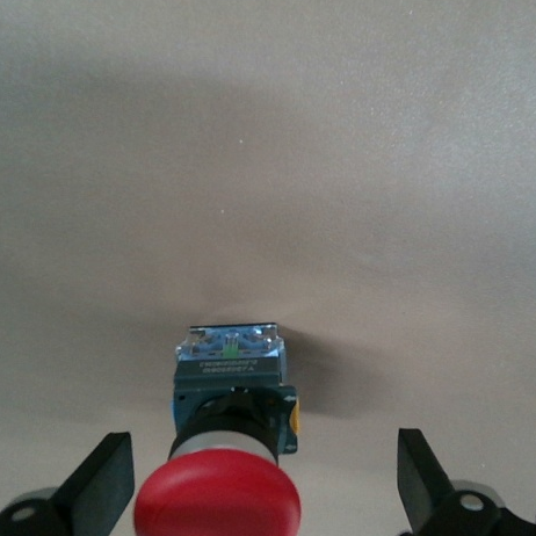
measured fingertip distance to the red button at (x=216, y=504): 6.6 centimeters.
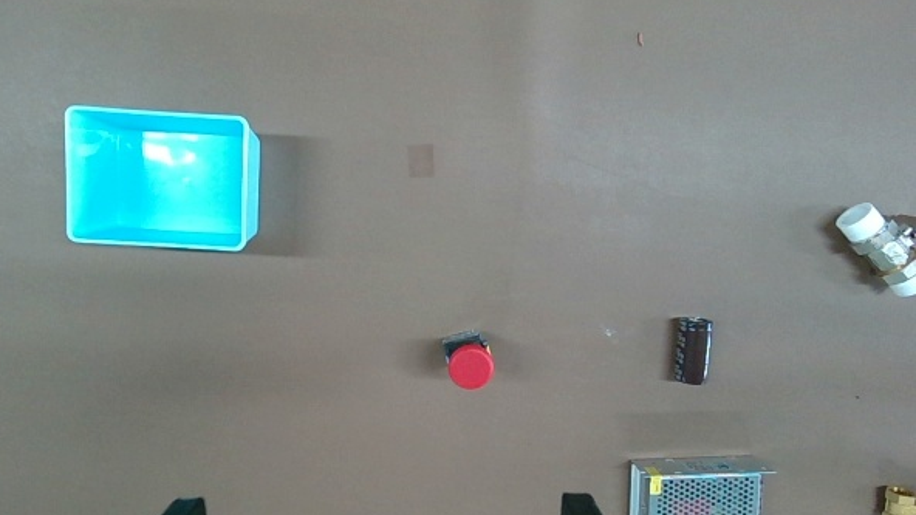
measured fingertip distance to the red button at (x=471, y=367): 34.7 centimeters.
